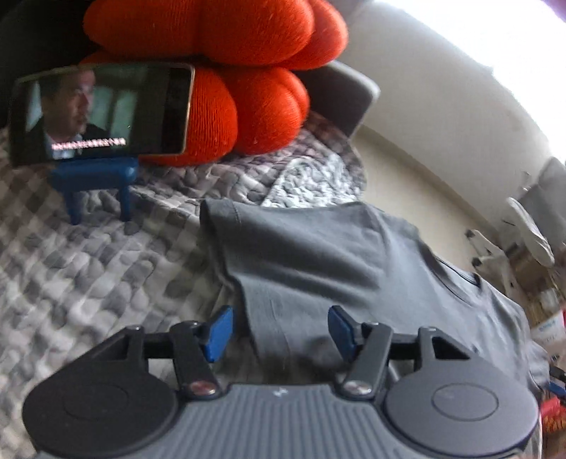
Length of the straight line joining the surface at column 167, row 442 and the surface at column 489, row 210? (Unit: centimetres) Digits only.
243.7

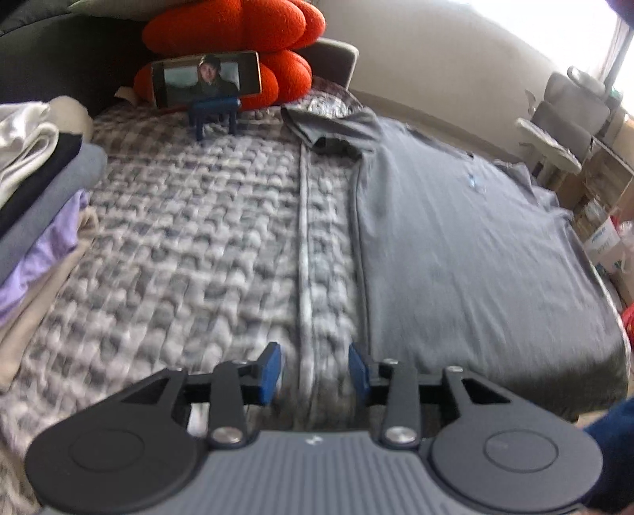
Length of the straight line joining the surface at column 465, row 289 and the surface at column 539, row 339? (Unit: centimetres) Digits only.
10.9

